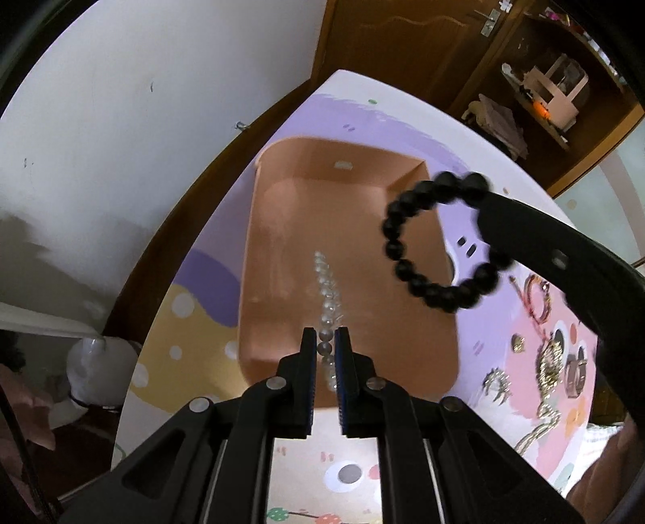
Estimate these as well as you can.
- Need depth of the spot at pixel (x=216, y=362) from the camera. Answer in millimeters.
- 145 millimeters
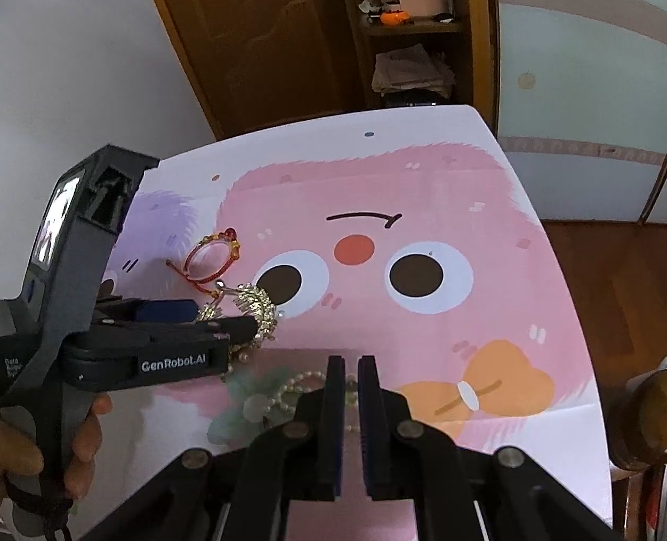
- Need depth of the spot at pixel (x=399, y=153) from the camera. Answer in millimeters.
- 355 millimeters
